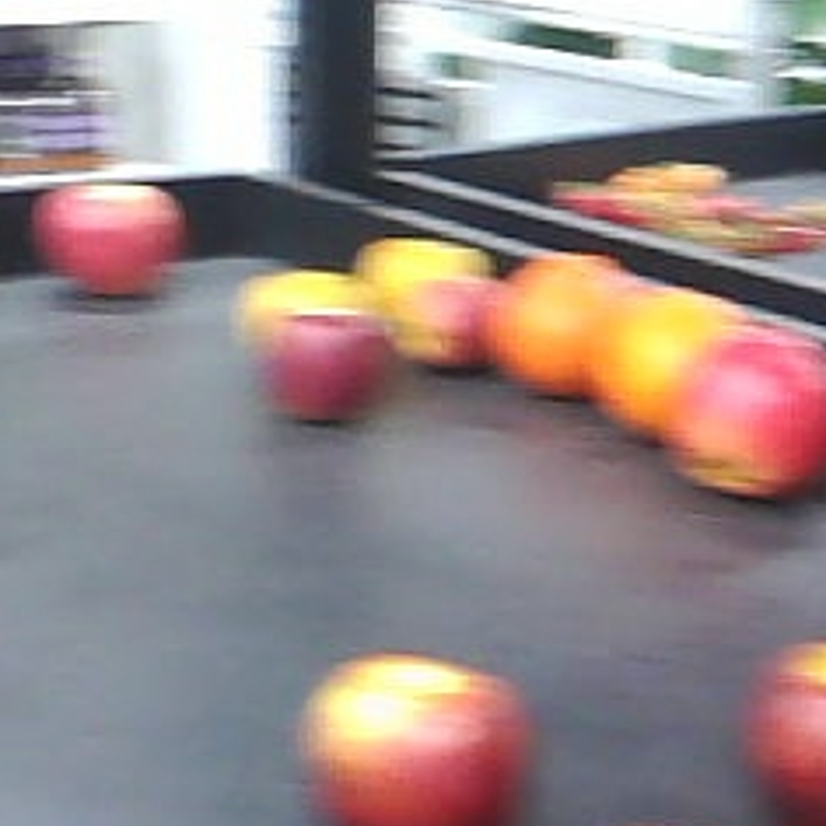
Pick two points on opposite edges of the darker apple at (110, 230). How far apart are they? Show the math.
Real size ~ 8.6 cm
Edge pixels: (110, 183), (110, 295)
Apparent size = 295 - 183 = 112 px
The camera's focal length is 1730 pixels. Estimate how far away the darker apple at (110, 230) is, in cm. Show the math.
Distance from the camera = focal length * real size / apparent size = 1730 * 8.6 / 112 = 132.8 cm
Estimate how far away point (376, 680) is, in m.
0.59
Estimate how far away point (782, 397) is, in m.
0.98
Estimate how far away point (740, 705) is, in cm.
76.8
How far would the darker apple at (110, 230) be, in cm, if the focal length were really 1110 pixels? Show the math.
Distance from the camera = focal length * real size / apparent size = 1110 * 8.6 / 112 = 85.2 cm
